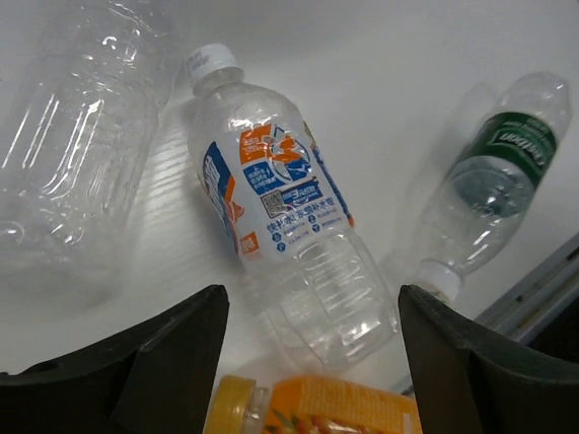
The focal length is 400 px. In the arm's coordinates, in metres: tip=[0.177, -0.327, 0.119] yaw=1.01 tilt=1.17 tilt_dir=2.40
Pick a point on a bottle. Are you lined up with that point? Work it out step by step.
Bottle: at (269, 185)
Going straight down, the gripper lands at: (248, 313)
Error right in the image ≈ -0.006 m (measured in the arm's xy plane; from this camera angle, the point appears right of the landing spot)
Error up in the image ≈ 0.060 m
Image right, in the arm's axes = (cos(yaw), sin(yaw)) = (cos(1.01), sin(1.01)) = (0.532, 0.847)
Image up, in the arm's axes = (-sin(yaw), cos(yaw)) = (-0.847, 0.532)
Move = error right · image right + error up · image up = -0.006 · (0.532, 0.847) + 0.060 · (-0.847, 0.532) = (-0.054, 0.027) m
New position = tip + move = (0.177, -0.327) + (-0.054, 0.027) = (0.123, -0.300) m
Distance to move = √((-0.054)² + 0.027²) = 0.060 m
Lined up (within 0.02 m)? 0.060 ≥ 0.02, so no
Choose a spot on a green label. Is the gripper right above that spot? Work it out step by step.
Green label: at (514, 137)
Going straight down, the gripper lands at: (248, 313)
Error right in the image ≈ 0.180 m
Error up in the image ≈ 0.129 m
Image right, in the arm's axes = (cos(yaw), sin(yaw)) = (cos(1.01), sin(1.01)) = (0.532, 0.847)
Image up, in the arm's axes = (-sin(yaw), cos(yaw)) = (-0.847, 0.532)
Move = error right · image right + error up · image up = 0.180 · (0.532, 0.847) + 0.129 · (-0.847, 0.532) = (-0.014, 0.221) m
New position = tip + move = (0.177, -0.327) + (-0.014, 0.221) = (0.163, -0.106) m
Distance to move = √((-0.014)² + 0.221²) = 0.221 m
Lined up (within 0.02 m)? 0.221 ≥ 0.02, so no
